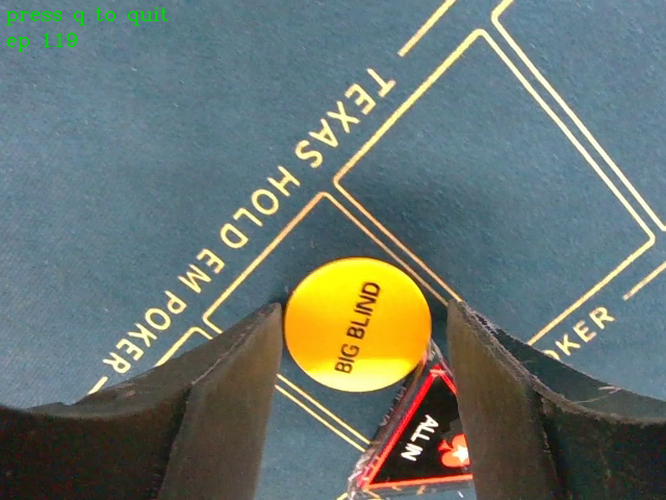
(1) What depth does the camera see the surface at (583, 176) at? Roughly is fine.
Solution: Close to 0.13 meters.
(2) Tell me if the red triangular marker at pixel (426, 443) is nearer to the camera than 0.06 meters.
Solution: no
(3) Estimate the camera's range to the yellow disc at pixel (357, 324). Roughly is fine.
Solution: Its depth is about 0.15 meters.
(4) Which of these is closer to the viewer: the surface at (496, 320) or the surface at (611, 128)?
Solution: It's the surface at (611, 128).
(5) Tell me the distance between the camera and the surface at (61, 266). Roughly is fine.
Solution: About 0.15 meters.
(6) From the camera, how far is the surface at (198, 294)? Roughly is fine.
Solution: Close to 0.15 meters.
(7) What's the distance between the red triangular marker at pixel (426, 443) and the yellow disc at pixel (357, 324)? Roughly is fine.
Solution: About 0.05 meters.
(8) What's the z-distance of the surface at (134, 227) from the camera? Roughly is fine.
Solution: Depth: 0.14 meters.
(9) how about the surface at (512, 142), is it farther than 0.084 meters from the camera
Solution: yes
